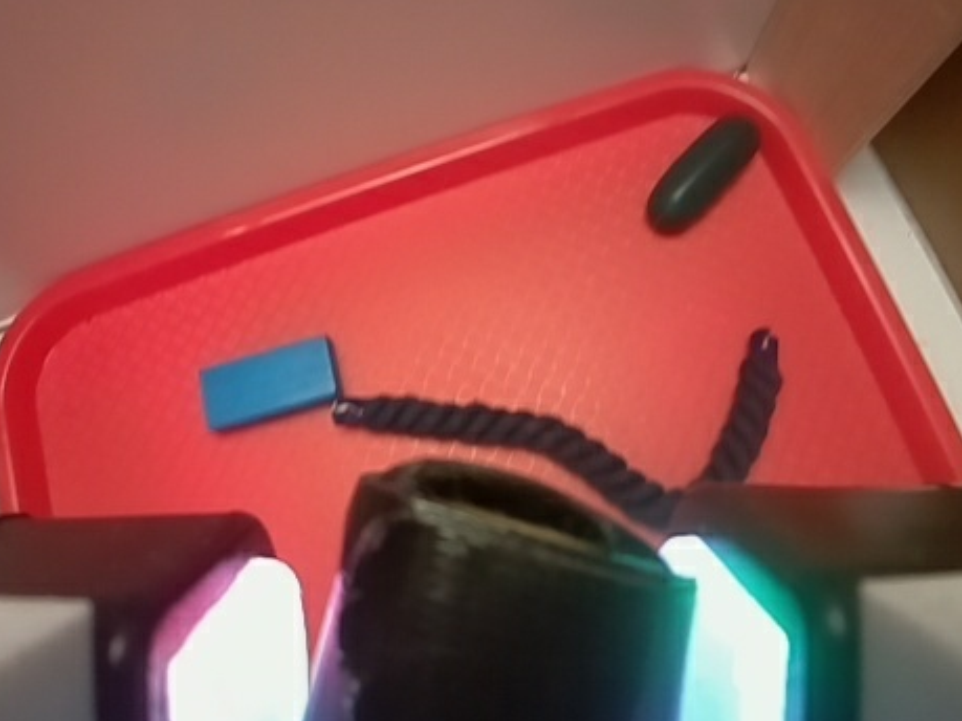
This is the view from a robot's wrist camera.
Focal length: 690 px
1. Please report the distance between the lens and the dark grey oval pebble located at x=703, y=172. Round it. Say it as you would aloud.
thirteen inches
2. I'm about to grab the dark grey oval pebble located at x=703, y=172. How wide is it? Round it. Say it as you would aloud.
one inch
3. Check whether the flat bright blue box located at x=271, y=384 measures more than 2 inches from side to side. Reply YES or NO.
NO
4. How far away does the flat bright blue box located at x=271, y=384 sit from the point where this was shot? Round it. Say it as you would aloud.
twelve inches
5. The dark grey oval pebble located at x=703, y=172, length end to end? Round it. Say it as you would aloud.
three inches
